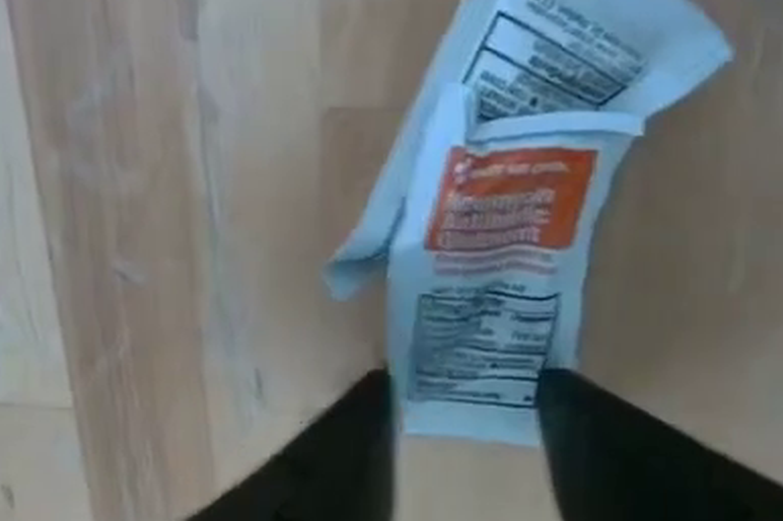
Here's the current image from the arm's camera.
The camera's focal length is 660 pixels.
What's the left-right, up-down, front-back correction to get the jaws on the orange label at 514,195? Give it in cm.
right 0.5cm, up 3.5cm, back 1.0cm
